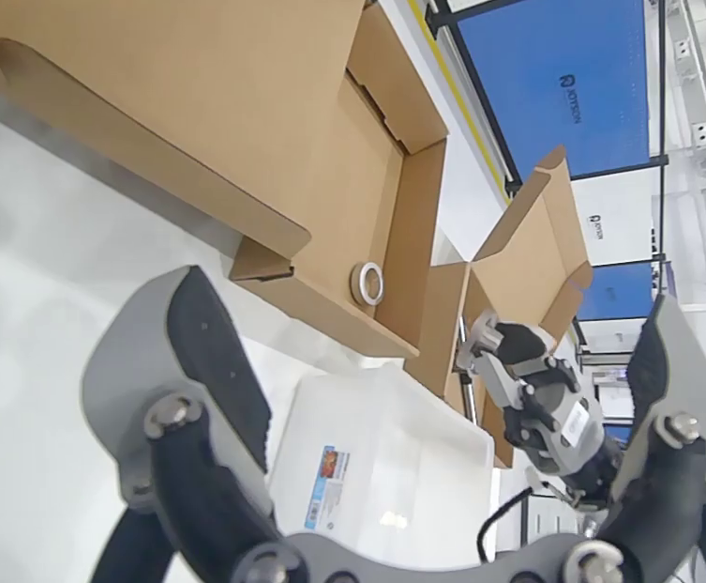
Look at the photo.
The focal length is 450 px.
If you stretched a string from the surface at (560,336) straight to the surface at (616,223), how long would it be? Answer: 317.0 centimetres
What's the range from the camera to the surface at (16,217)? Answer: 26.5 centimetres
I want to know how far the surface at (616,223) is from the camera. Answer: 337.6 centimetres
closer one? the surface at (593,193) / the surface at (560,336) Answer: the surface at (560,336)
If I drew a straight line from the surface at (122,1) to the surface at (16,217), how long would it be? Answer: 13.6 centimetres
